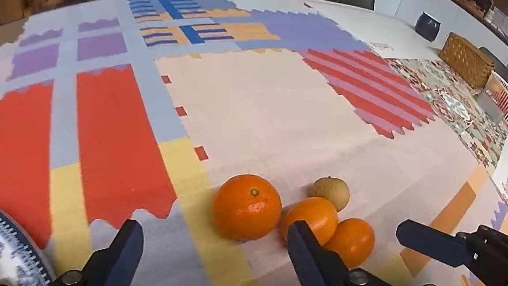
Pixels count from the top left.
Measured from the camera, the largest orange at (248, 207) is 14.4 centimeters away.
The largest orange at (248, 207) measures 4.1 centimeters across.
